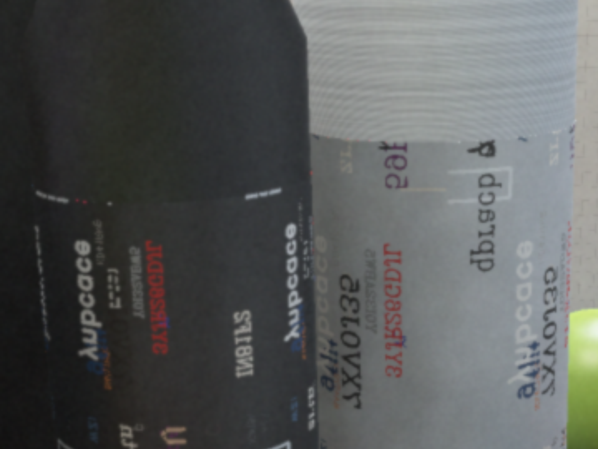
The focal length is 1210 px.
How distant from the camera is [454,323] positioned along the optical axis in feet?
1.168

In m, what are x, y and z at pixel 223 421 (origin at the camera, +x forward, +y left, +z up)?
(0.311, 0.020, -0.051)

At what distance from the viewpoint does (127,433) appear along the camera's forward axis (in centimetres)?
31.1

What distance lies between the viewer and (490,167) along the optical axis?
13.67 inches

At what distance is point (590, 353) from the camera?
43.6 cm

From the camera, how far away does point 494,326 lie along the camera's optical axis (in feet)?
1.175

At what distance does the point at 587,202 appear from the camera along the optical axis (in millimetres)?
823

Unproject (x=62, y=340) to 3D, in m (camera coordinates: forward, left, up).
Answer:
(0.318, 0.062, -0.030)

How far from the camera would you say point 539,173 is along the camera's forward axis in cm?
35.5

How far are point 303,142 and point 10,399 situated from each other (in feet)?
0.488

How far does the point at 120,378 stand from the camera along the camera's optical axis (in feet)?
1.011

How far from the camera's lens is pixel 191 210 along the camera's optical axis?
0.975 ft

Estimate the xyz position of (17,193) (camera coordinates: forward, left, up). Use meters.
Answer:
(0.385, 0.089, 0.010)
